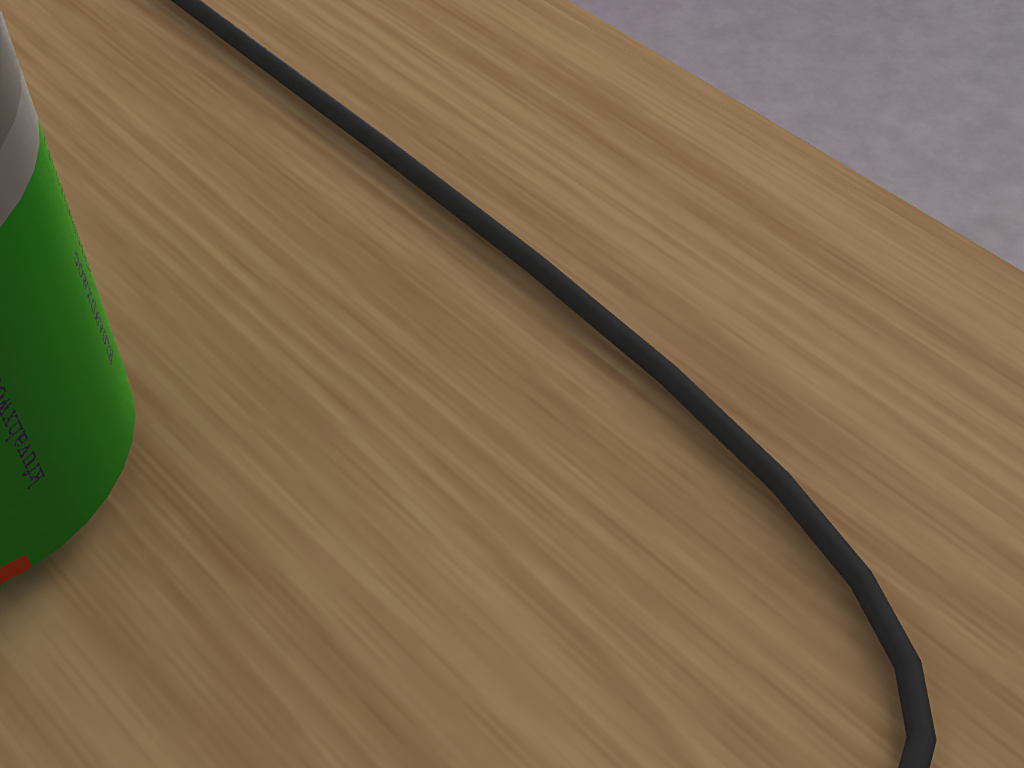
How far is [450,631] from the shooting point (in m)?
0.203

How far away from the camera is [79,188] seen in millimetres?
266

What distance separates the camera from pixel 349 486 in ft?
0.722

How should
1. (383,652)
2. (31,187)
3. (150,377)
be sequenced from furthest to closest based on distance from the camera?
(150,377)
(383,652)
(31,187)

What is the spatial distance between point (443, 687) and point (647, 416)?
0.059 meters

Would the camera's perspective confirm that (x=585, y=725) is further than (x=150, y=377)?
No

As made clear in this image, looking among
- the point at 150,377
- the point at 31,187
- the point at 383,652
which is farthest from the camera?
the point at 150,377

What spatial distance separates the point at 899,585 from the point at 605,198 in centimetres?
9.5

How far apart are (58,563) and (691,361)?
10.8 cm

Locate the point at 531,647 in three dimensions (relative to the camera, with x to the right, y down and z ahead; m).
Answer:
(0.003, 0.038, 0.201)

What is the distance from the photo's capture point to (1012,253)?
244.1 centimetres

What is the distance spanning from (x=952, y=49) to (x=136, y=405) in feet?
9.340

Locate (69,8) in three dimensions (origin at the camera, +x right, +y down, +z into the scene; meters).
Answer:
(-0.098, -0.083, 0.304)

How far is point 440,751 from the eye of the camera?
0.191m

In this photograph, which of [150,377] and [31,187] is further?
[150,377]

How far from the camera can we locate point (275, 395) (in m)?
0.232

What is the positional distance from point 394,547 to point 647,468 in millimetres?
43

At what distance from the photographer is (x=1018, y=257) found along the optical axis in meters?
2.434

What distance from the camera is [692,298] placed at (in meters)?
0.246

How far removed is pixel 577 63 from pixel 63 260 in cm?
13.7

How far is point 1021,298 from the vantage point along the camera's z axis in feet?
0.804

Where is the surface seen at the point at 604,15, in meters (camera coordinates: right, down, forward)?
(0.195, -0.777, 2.905)
